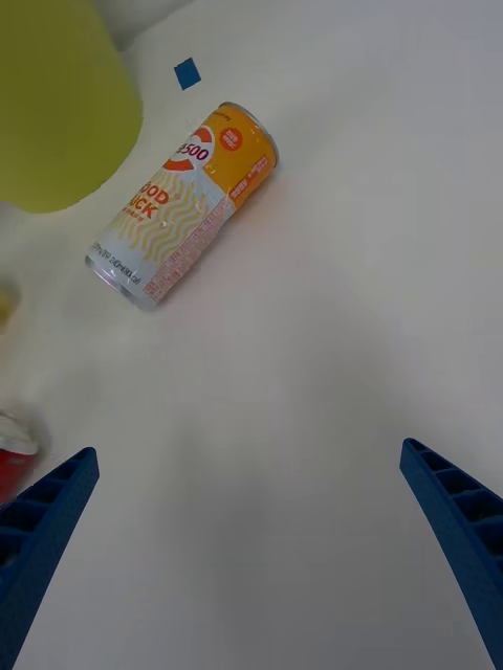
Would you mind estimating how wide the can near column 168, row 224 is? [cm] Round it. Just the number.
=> 5
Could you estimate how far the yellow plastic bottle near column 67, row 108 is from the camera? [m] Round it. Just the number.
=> 0.28
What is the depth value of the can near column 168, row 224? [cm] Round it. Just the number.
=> 24
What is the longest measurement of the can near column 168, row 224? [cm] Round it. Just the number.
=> 13
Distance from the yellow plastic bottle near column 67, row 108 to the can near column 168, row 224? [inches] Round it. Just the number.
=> 5
